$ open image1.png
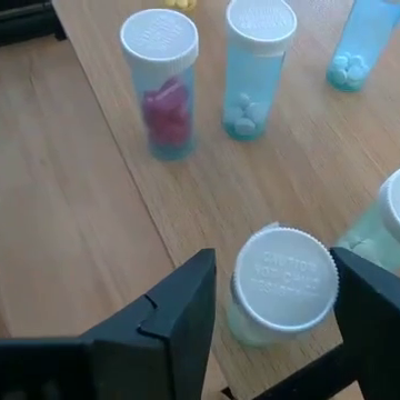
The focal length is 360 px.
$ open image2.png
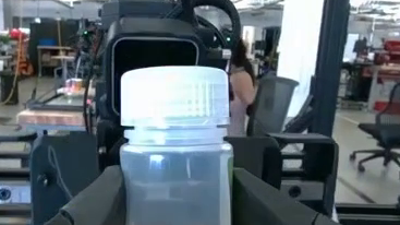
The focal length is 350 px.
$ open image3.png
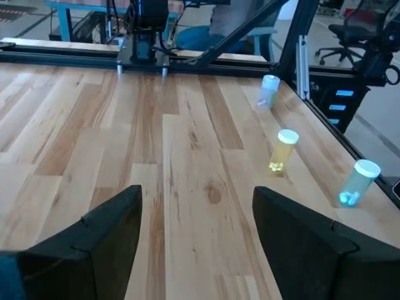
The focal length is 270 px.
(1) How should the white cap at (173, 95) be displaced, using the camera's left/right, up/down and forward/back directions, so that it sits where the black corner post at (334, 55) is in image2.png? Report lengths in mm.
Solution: right by 318; up by 114; forward by 525
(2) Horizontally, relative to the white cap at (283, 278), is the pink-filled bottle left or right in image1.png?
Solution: left
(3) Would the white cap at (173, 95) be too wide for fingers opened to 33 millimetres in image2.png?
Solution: no
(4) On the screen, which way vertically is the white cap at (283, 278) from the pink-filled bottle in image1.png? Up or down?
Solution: down
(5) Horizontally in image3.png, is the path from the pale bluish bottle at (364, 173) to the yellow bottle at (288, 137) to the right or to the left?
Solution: left
